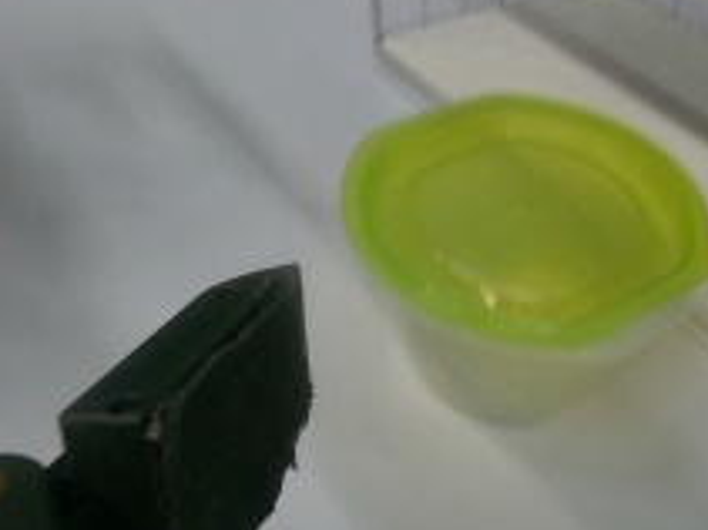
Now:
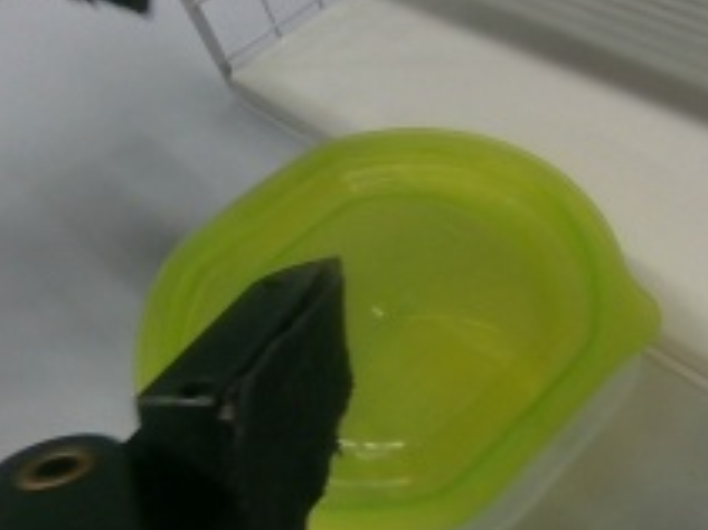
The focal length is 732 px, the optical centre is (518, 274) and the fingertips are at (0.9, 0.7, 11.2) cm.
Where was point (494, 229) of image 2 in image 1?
[613, 184]
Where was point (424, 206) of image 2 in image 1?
[560, 156]
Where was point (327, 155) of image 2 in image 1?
[493, 103]
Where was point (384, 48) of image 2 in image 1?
[515, 57]
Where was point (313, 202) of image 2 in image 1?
[477, 130]
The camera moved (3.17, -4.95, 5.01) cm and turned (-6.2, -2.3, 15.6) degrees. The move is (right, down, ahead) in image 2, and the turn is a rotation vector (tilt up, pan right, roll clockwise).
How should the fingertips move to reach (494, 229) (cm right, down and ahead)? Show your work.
In image 1: (613, 184)
Lens distortion: small
With the camera's turn undone = (613, 184) rotated by (6.2, 2.3, -15.6) degrees = (606, 75)
Parallax in y = 75 - 229 = -154 px
Pixels from centre = 75 - 274 = -199 px
Depth = (focal length * move down - pixels from centre * move ahead) / parallax = (732 * (-4.95) - (-199) * 5.01) / (-154) = (-3623.4 - (-996.99)) / (-154) = -2626.41 / (-154) = 17.1 cm
Right of the camera = (x - centre x) * depth / focal length = (494 - 518) * 17.1 / 732 = -0.6 cm
Down from the camera = (y - centre y) * depth / focal length = (229 - 274) * 17.1 / 732 = -1.1 cm
Offset = (right, down, depth) - fingertips = (-0.6, -1.1, 17.1) - (0.9, 0.7, 11.2) = (-1.5, -1.8, 5.9) cm
Would the fingertips close on that exact spot? no
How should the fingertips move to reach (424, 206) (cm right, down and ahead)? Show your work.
In image 1: (560, 156)
Lens distortion: small
With the camera's turn undone = (560, 156) rotated by (6.2, 2.3, -15.6) degrees = (545, 62)
Parallax in y = 62 - 206 = -144 px
Pixels from centre = 62 - 274 = -212 px
Depth = (focal length * move down - pixels from centre * move ahead) / parallax = (732 * (-4.95) - (-212) * 5.01) / (-144) = (-3623.4 - (-1062.12)) / (-144) = -2561.28 / (-144) = 17.8 cm
Right of the camera = (x - centre x) * depth / focal length = (424 - 518) * 17.8 / 732 = -2.3 cm
Down from the camera = (y - centre y) * depth / focal length = (206 - 274) * 17.8 / 732 = -1.7 cm
Offset = (right, down, depth) - fingertips = (-2.3, -1.7, 17.8) - (0.9, 0.7, 11.2) = (-3.2, -2.4, 6.6) cm
Would the fingertips close on that exact spot? no
